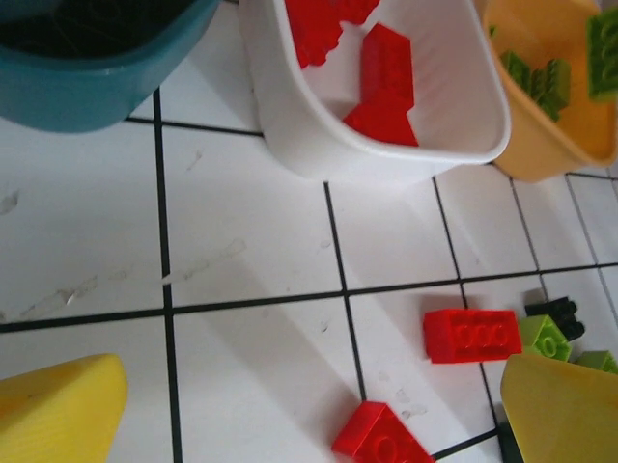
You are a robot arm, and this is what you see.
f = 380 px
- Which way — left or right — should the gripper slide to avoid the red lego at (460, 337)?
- Left
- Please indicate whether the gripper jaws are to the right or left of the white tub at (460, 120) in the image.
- Left
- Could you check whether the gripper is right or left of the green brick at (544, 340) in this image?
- Left
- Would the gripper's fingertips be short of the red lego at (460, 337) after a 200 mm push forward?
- No
